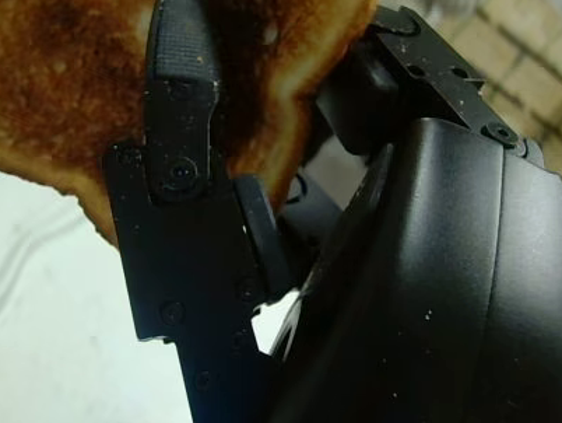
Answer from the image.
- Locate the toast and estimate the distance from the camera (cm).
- (x=102, y=14), 9.7 cm
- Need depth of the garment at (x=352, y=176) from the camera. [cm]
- I can't find the garment in this picture.
